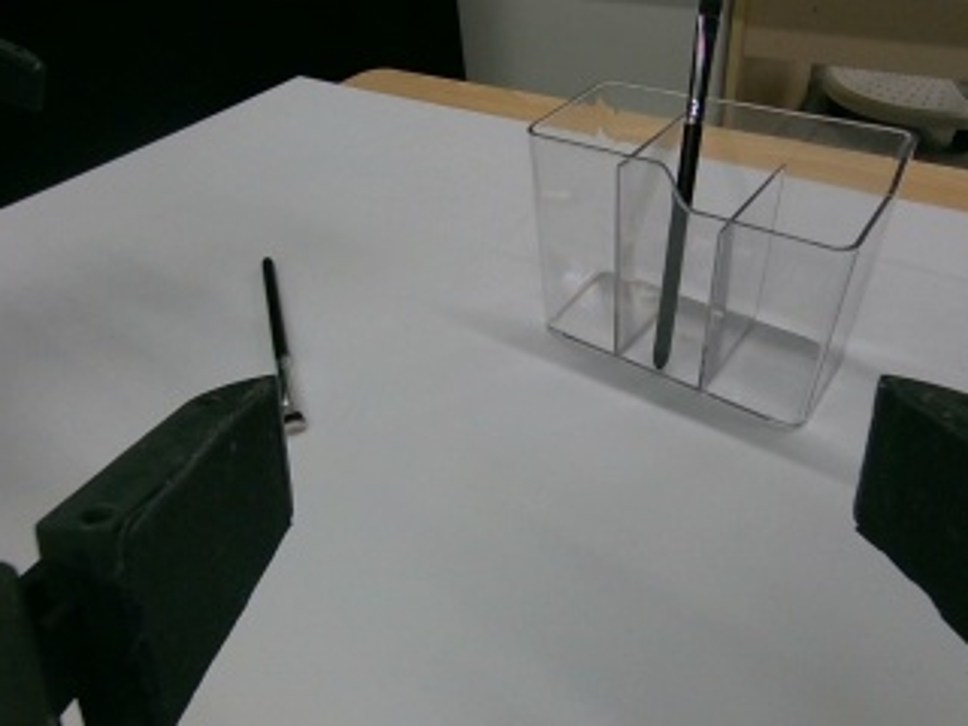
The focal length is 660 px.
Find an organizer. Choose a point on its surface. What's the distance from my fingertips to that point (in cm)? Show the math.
Where the fingertips would meet: pixel (564, 401), depth ≈ 11.2 cm
Organizer: pixel (797, 173), depth ≈ 25.7 cm
Ahead = object depth − fingertip depth = 25.7 − 11.2 = 14.5 cm
Right of the fingertips ≈ 10.3 cm
Down from the fingertips ≈ -8.1 cm
Distance = √(ahead² + right² + down²) = √(14.5² + 10.3² + (-8.1)²) = 19.5 cm
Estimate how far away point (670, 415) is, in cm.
27.4
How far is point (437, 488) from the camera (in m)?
0.259
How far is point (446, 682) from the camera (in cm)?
20.3
